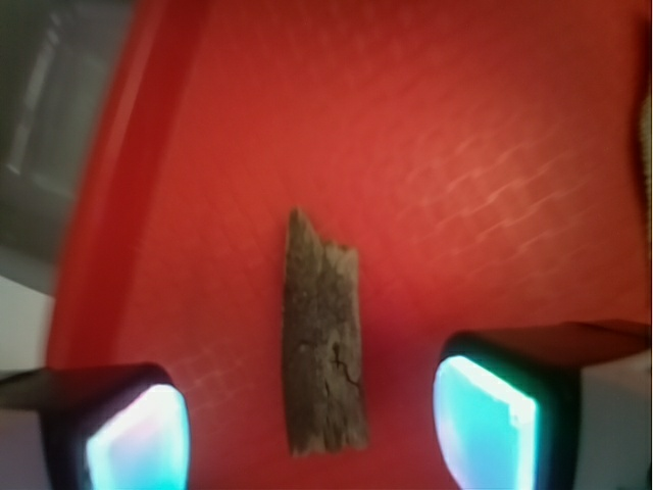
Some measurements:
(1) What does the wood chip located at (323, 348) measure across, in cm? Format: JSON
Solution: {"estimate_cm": 2.3}
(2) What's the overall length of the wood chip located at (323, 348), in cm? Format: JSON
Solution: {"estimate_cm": 6.2}
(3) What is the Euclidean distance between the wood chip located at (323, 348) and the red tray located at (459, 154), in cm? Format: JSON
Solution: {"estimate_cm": 7.1}
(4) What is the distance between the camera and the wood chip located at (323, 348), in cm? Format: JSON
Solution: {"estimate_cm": 9.3}
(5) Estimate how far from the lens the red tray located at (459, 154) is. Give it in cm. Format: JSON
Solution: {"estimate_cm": 10.2}
